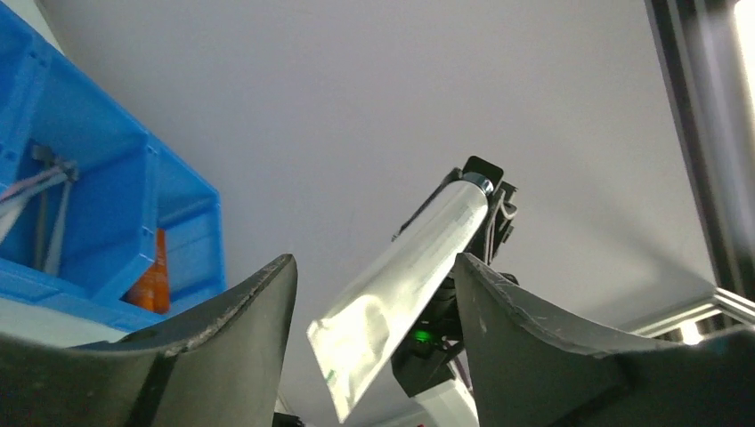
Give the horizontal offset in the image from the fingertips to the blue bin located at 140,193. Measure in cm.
Close to 29.0 centimeters to the left.
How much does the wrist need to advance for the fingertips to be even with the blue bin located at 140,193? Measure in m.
0.236 meters along the approach axis.
